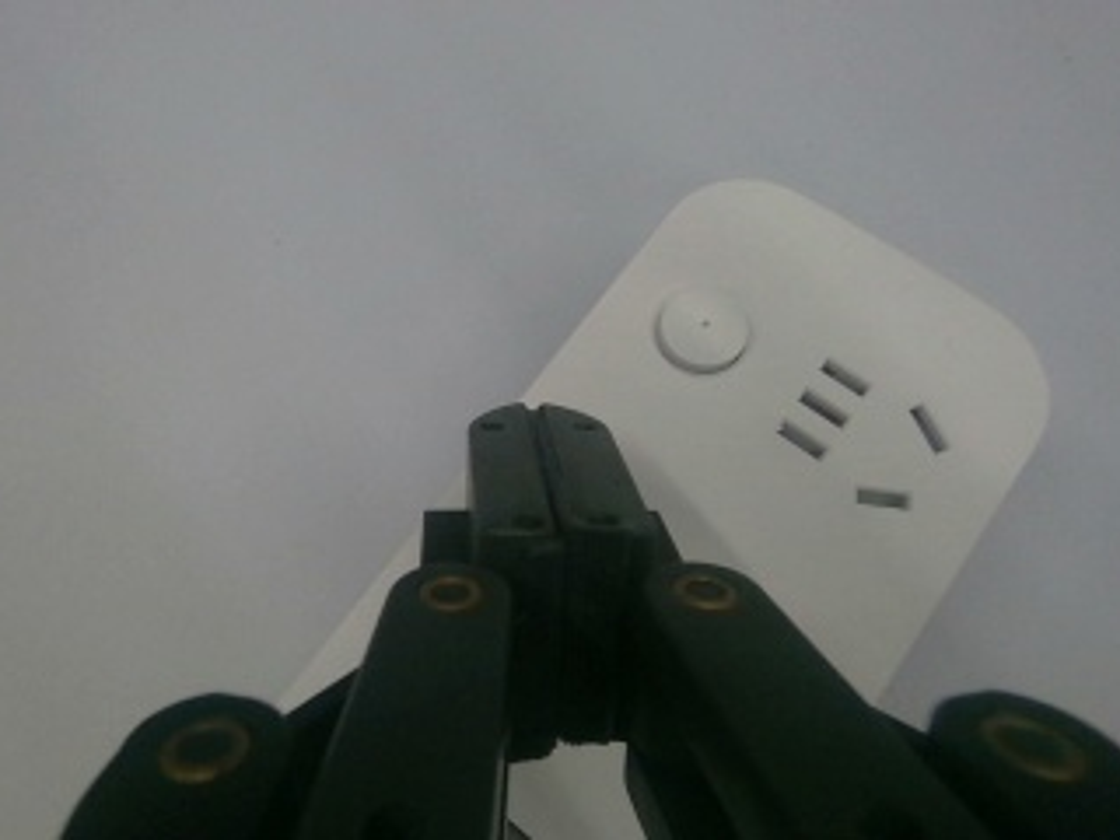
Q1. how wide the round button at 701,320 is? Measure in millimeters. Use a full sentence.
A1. The breadth of the round button at 701,320 is about 14 millimeters.

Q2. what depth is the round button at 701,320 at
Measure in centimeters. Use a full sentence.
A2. In camera coordinates, the round button at 701,320 has a depth of 12.3 centimeters.

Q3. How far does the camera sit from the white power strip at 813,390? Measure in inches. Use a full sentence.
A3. Looking through the camera, the white power strip at 813,390 is about 4.7 inches away.

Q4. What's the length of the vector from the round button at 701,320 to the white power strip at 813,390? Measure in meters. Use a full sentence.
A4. The white power strip at 813,390 lies at a distance from the round button at 701,320 of about 0.020 meters.

